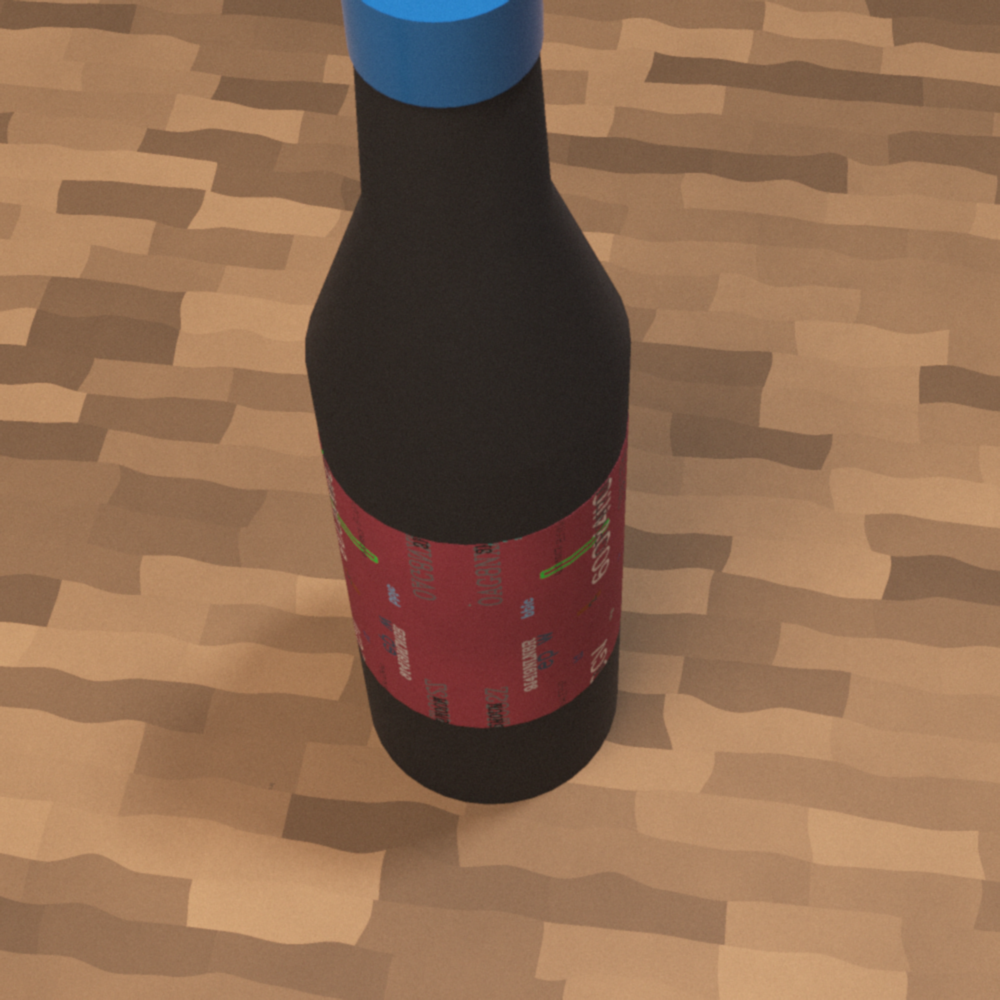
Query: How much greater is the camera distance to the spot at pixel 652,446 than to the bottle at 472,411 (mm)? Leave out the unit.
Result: 178
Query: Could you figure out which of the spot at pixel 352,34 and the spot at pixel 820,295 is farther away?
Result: spot at pixel 820,295
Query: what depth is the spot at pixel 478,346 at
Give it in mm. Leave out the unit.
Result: 338
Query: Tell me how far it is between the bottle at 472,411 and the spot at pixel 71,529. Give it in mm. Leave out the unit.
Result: 200
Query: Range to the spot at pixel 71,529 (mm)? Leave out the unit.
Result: 515
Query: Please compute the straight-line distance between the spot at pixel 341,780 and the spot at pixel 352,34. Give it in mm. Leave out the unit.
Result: 223
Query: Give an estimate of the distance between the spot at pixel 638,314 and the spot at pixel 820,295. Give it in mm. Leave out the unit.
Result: 50
